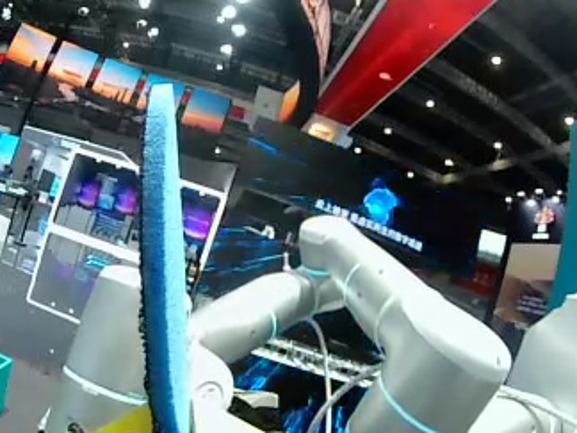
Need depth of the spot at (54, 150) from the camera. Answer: 5.67 m
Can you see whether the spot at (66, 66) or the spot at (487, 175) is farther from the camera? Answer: the spot at (487, 175)
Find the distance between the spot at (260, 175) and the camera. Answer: 2.35 m
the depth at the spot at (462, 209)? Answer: 2.65 m
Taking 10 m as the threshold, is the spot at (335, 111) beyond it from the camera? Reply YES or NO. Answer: NO
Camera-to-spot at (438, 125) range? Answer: 6.69 m
